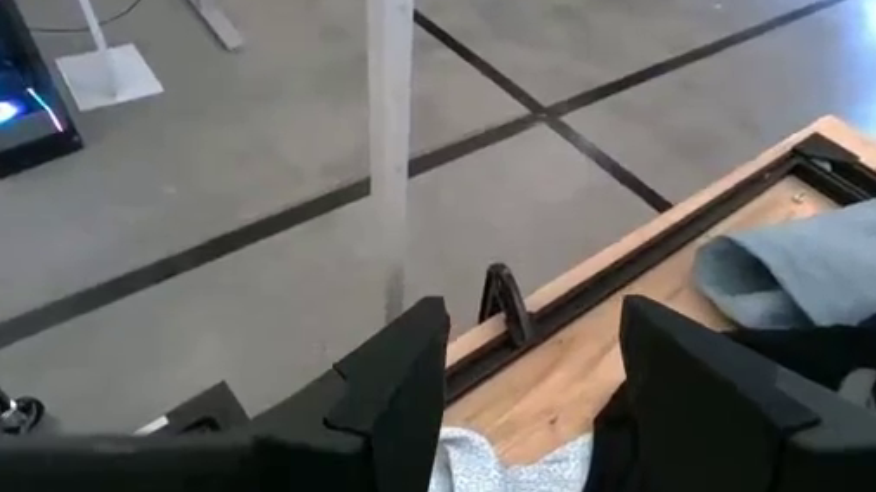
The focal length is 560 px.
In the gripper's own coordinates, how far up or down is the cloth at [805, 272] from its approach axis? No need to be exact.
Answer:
It's 5 inches down.
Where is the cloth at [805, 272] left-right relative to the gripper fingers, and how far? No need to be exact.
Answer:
Approximately 10 inches to the right.
